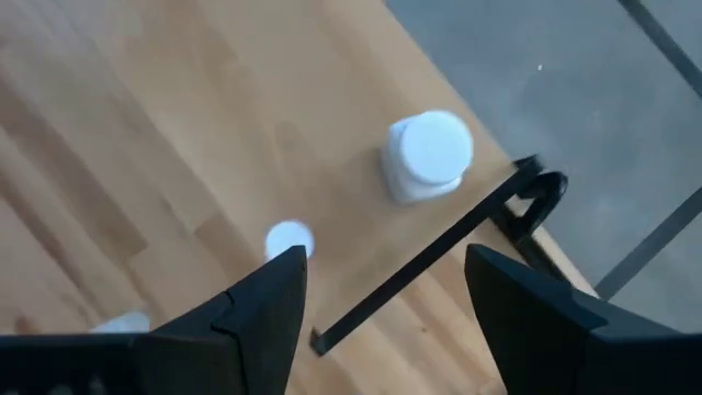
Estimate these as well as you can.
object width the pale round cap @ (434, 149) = 0.04 m
